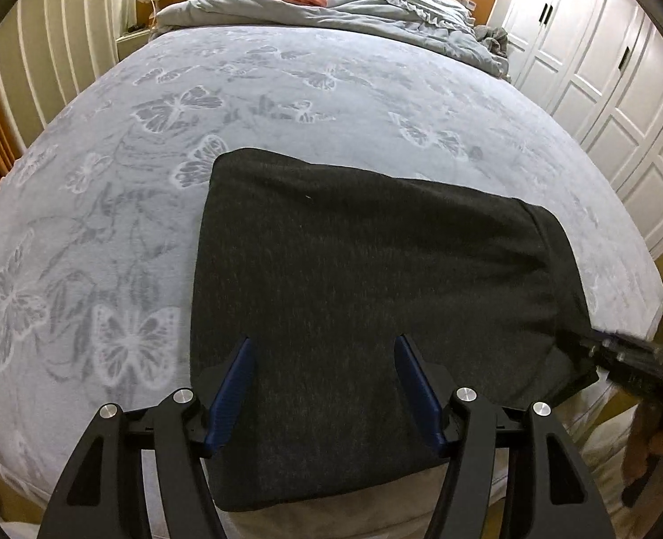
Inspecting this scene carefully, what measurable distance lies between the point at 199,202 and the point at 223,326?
12.0cm

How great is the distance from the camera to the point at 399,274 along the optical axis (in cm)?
16.6

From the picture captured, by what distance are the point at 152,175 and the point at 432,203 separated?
244 mm

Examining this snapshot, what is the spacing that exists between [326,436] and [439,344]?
0.082 meters

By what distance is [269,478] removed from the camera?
9.6 centimetres

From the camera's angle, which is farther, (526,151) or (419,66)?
(419,66)

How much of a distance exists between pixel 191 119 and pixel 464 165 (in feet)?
1.121

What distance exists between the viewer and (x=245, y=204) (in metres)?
0.168

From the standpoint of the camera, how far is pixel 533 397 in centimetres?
13.9

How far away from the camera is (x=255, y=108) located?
29.2 centimetres

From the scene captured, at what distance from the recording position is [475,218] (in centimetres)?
18.8

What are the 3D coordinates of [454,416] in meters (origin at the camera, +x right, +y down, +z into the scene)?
(0.037, 0.044, 0.068)

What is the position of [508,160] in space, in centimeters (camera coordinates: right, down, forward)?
(28.6, -17.5, 35.2)

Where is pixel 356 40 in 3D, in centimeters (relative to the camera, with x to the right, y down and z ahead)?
(8.6, -73.7, 65.9)

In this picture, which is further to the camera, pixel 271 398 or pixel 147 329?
pixel 147 329

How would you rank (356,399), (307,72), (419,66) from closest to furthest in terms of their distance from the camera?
(356,399)
(307,72)
(419,66)

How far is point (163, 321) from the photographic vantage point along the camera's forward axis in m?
0.148

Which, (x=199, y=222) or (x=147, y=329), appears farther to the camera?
(x=199, y=222)

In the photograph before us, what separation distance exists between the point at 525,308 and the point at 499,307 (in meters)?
0.029

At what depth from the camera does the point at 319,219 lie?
0.562 feet

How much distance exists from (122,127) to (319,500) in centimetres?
43.4

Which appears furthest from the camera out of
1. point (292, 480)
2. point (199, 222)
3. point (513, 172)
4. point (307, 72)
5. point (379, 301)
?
point (307, 72)

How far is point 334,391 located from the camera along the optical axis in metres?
0.125
